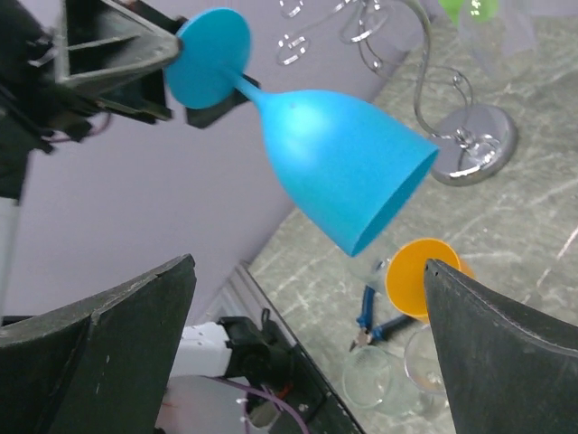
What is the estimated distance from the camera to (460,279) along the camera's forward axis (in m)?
0.109

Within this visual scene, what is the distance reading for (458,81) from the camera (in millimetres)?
688

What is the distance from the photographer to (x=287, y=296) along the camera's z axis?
2.481ft

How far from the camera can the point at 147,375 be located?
0.372ft

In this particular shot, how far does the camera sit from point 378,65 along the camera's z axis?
2.804ft

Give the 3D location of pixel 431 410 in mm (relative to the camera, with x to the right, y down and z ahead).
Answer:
(180, 244, 479)

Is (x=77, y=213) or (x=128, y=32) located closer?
(x=128, y=32)

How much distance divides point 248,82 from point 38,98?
0.640 feet

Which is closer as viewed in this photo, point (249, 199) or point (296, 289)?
point (296, 289)

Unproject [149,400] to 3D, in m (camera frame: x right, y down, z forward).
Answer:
(-0.040, 0.053, 0.116)

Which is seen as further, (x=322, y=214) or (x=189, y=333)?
(x=189, y=333)

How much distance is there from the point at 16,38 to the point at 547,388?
0.403 m

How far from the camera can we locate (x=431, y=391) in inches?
18.15

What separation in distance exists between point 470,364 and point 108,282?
80.3 centimetres

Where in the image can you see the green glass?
[472,9]

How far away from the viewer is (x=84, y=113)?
0.357 metres

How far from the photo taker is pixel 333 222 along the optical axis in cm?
22.0

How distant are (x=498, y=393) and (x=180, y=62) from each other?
9.90 inches
